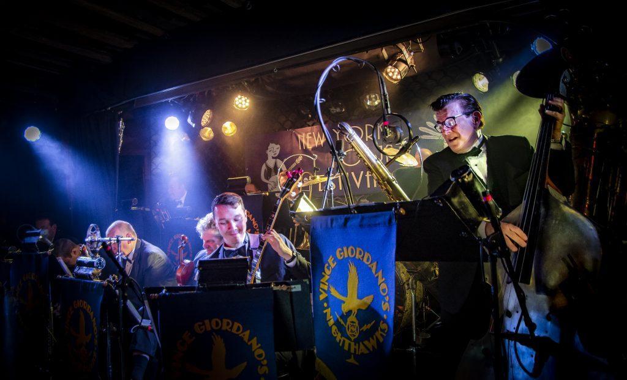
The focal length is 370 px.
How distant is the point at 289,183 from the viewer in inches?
129

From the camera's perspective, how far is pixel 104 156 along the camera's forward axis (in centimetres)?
543

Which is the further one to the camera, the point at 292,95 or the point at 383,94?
the point at 292,95

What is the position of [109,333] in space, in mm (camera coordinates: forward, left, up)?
(3287, 1797, -1264)

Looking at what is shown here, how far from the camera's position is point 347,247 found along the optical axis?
215 centimetres

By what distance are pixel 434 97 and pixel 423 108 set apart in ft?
0.86

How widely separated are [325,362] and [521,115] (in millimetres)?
4605

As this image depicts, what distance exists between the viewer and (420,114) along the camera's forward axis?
19.7 feet

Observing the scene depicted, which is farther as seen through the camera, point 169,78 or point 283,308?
point 169,78

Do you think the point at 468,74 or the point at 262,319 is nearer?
the point at 262,319

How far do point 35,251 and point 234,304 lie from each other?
129 inches

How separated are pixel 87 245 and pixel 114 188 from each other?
153 cm

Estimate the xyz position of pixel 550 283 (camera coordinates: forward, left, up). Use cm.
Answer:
(183, -117, -46)

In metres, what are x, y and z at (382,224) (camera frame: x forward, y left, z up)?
(2.04, -0.38, -0.19)

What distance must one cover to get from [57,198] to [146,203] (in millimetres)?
3167

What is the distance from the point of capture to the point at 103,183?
5.41 m

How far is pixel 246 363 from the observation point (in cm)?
243

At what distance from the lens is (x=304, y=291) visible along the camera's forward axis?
2.51 m

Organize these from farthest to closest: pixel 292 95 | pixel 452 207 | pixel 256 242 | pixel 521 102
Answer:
pixel 292 95 → pixel 521 102 → pixel 256 242 → pixel 452 207

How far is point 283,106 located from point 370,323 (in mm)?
6382

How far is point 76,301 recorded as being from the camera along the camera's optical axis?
3508mm

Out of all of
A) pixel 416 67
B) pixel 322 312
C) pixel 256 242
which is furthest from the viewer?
pixel 416 67

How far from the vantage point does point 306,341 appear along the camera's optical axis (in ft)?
8.30
